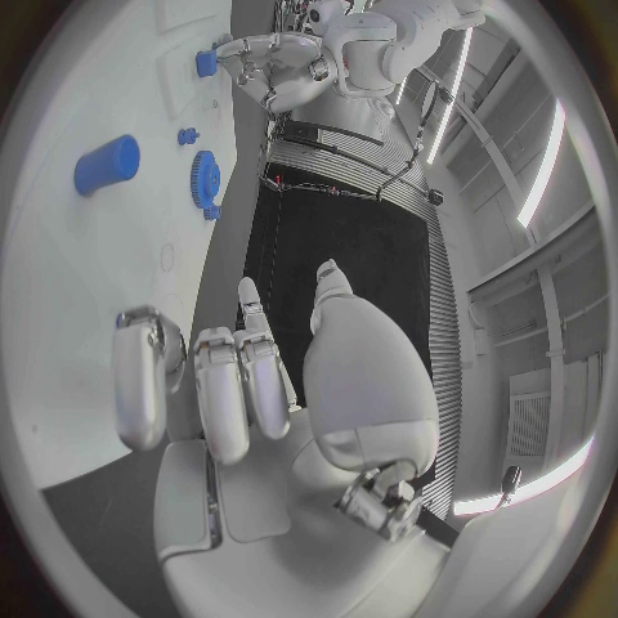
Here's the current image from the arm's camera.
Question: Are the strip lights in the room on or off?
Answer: The strip lights are on.

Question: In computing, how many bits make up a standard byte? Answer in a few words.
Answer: Eight bits

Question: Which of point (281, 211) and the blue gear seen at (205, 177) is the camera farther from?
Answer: point (281, 211)

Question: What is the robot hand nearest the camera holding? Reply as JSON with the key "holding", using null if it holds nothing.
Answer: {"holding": null}

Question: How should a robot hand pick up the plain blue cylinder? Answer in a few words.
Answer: Grip around its curved sides

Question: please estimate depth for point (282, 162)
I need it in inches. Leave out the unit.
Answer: 39.7

